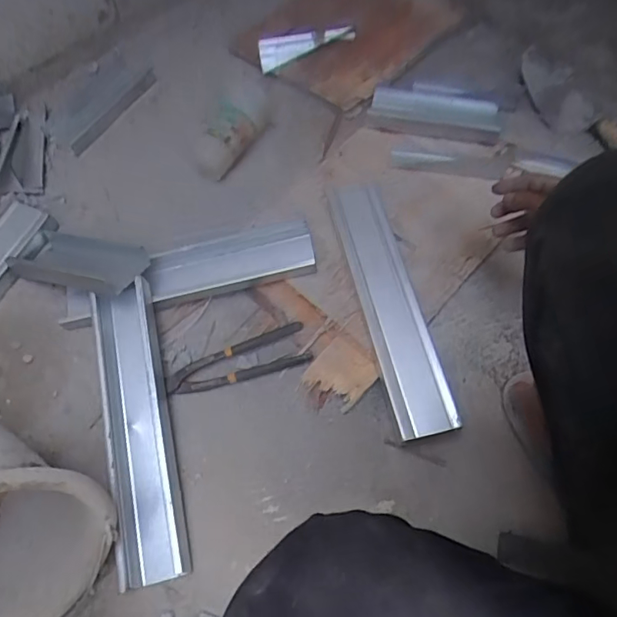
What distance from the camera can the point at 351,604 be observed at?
199mm

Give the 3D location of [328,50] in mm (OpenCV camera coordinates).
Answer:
(36, -472, 932)

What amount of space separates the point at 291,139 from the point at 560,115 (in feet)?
1.532

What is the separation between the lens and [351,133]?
2.854 ft

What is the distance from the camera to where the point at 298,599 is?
204 mm

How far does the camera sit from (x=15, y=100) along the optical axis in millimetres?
909

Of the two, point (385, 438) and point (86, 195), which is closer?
point (385, 438)

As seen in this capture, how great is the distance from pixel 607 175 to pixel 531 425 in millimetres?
416

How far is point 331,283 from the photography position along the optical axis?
2.429ft

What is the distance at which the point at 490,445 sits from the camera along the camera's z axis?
25.38 inches

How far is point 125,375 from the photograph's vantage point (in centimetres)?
67.5

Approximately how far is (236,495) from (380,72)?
2.537 feet

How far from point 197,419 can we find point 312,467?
0.164 m

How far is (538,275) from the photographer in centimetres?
30.9

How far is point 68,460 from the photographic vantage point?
26.15 inches

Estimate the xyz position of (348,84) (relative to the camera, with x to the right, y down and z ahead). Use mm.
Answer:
(74, -408, 929)

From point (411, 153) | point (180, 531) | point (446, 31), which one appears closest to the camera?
point (180, 531)

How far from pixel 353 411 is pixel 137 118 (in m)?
0.650

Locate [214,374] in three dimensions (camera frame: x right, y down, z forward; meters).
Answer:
(-0.129, 0.090, 0.698)

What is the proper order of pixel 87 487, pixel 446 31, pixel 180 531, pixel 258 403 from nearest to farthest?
1. pixel 87 487
2. pixel 180 531
3. pixel 258 403
4. pixel 446 31

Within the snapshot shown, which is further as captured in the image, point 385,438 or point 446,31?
point 446,31

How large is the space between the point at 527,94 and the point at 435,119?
180 millimetres

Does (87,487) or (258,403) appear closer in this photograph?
(87,487)
